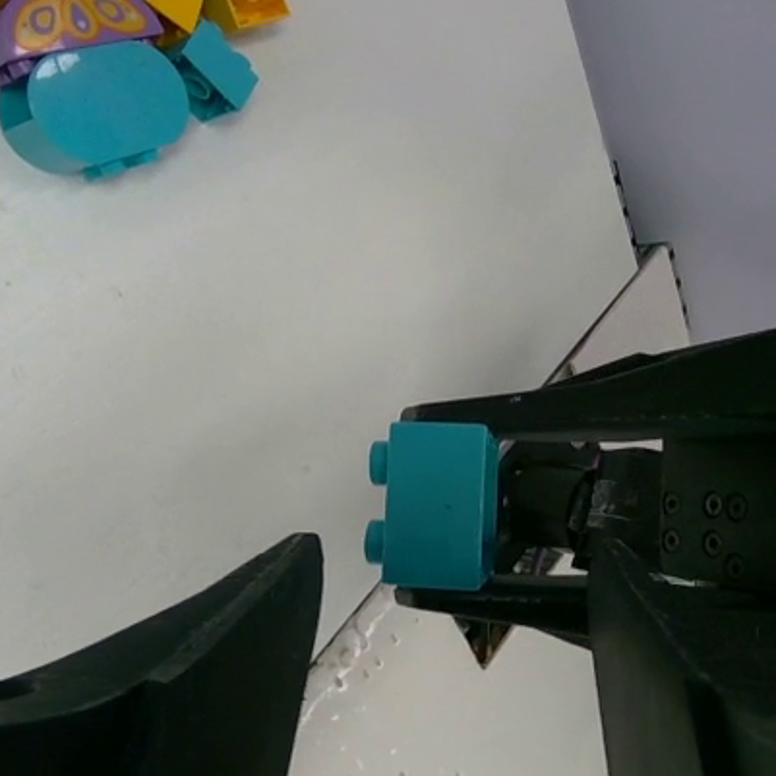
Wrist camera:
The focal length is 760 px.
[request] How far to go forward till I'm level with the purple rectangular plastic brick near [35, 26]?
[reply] 7.8 in
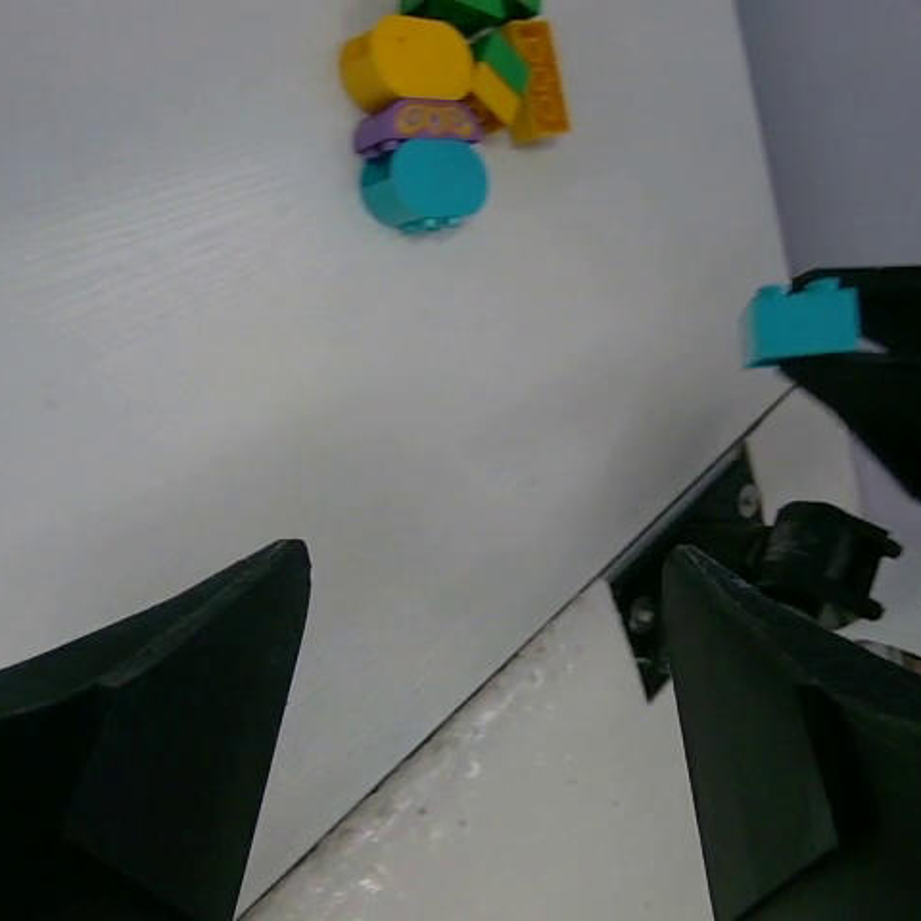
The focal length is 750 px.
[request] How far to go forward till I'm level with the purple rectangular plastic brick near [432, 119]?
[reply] 11.6 in
